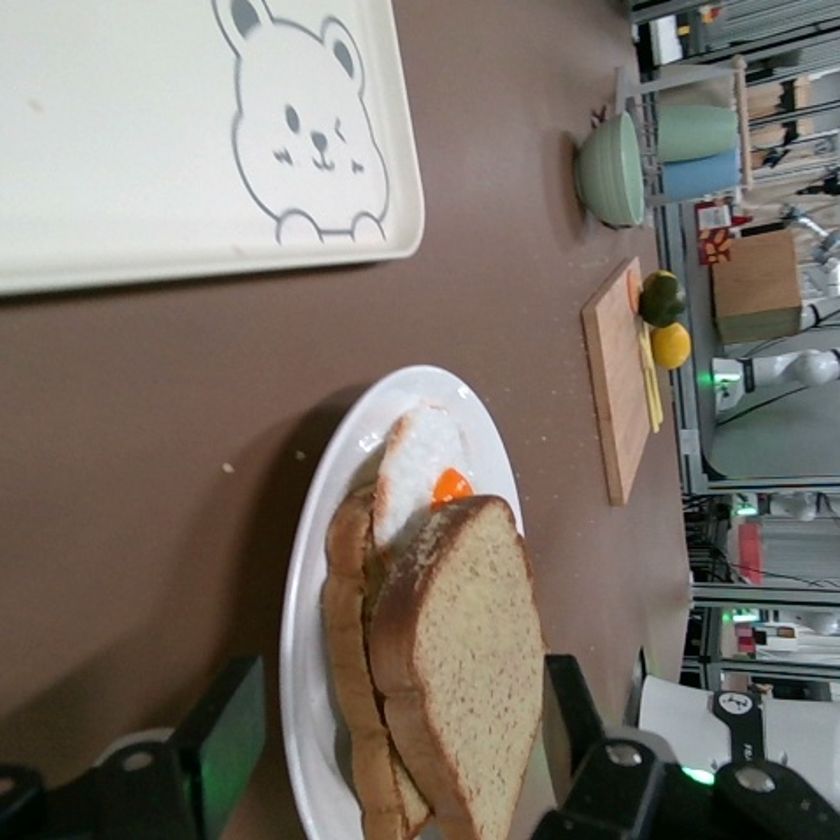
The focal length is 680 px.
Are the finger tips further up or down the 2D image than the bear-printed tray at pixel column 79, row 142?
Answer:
Down
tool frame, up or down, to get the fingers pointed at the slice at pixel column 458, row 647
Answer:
Down
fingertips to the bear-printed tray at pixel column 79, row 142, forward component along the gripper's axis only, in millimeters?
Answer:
35 mm
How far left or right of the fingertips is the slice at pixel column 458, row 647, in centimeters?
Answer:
Right by 1.5 cm
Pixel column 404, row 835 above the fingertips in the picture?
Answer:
No
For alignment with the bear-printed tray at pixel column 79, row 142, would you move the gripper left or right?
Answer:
Left
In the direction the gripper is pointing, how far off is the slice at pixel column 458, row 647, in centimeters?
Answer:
9.3 cm
